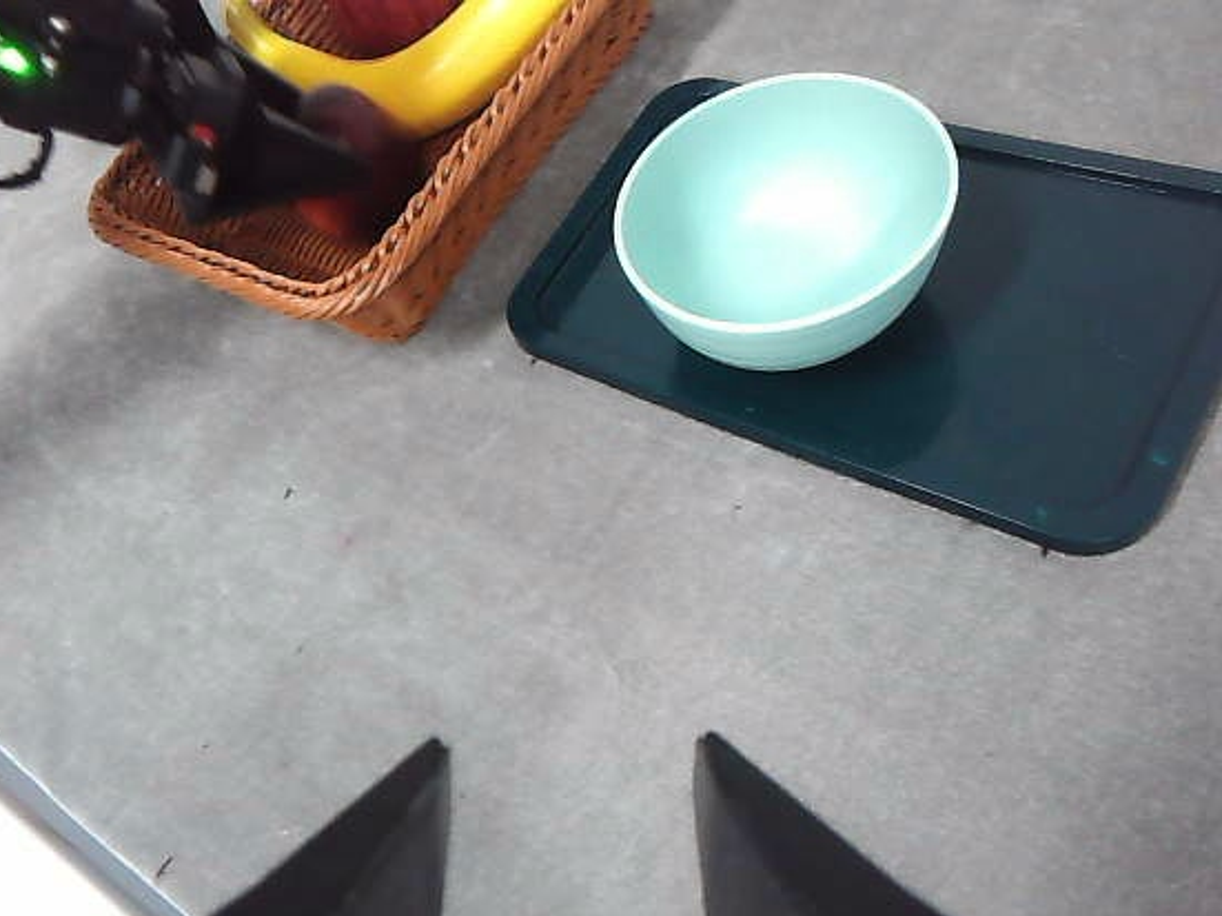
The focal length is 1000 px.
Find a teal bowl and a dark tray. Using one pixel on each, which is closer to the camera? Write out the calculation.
Teal bowl: pixel (783, 216), depth ≈ 40.7 cm
Dark tray: pixel (1034, 400), depth ≈ 35.2 cm
Depths: 35.2 < 40.7
Closer to the camera: dark tray
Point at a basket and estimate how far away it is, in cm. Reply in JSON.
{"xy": [566, 76], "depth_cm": 46.9}
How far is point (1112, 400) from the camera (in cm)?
34.3
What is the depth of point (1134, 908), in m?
0.277
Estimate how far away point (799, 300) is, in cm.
39.8
